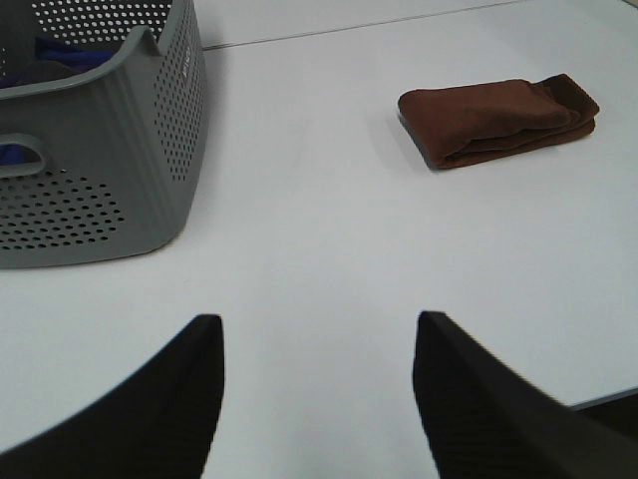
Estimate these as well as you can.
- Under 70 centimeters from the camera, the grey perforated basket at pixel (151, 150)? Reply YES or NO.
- YES.
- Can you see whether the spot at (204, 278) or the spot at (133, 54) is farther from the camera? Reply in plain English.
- The spot at (204, 278) is the farther one.
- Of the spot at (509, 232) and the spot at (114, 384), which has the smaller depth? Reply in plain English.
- The spot at (114, 384) is in front.
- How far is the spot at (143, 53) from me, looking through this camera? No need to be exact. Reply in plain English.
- Roughly 36 centimeters from the viewpoint.
